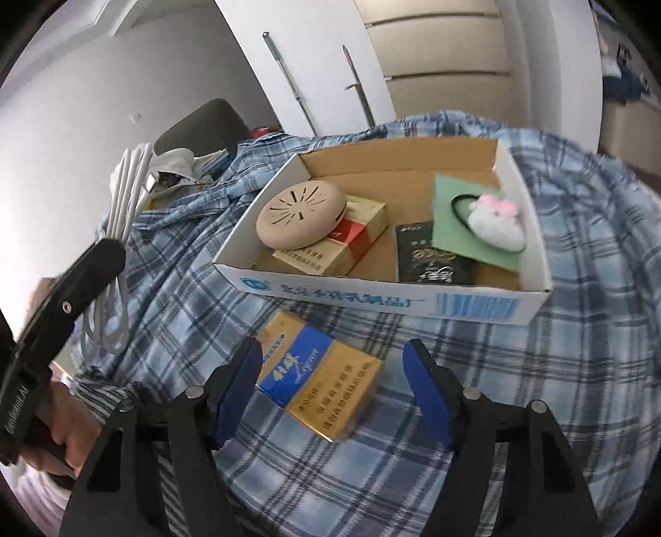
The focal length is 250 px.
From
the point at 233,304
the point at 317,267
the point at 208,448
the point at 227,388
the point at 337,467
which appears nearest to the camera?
the point at 208,448

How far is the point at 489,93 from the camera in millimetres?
622

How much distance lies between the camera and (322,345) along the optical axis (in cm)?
14.5

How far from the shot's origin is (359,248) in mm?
195

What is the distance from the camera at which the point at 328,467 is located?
11.6cm

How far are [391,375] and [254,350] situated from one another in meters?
0.083

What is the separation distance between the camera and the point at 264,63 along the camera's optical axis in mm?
1196

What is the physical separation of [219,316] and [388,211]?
186 millimetres

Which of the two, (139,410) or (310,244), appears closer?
(139,410)

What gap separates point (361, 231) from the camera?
0.190 m

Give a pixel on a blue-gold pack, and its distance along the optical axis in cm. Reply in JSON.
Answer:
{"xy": [326, 380], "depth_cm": 13.1}

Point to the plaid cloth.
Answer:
(578, 371)

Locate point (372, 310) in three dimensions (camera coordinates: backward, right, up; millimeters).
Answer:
(-169, 29, -23)

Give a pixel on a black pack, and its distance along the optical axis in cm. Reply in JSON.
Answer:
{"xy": [434, 256], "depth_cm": 15.3}

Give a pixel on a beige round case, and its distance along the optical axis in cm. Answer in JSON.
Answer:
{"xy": [300, 221], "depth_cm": 19.0}

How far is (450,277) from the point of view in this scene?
0.460ft

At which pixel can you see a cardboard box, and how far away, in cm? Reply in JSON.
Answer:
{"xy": [384, 295], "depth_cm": 14.5}

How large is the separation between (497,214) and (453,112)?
8.62 inches

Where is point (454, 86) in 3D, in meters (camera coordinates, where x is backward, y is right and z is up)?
(-0.669, 0.471, 0.713)

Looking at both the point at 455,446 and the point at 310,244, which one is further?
the point at 310,244

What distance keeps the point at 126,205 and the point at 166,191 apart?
0.402 meters

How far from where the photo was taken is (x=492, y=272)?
0.150 m

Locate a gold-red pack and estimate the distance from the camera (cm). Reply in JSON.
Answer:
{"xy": [351, 243], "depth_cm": 18.6}
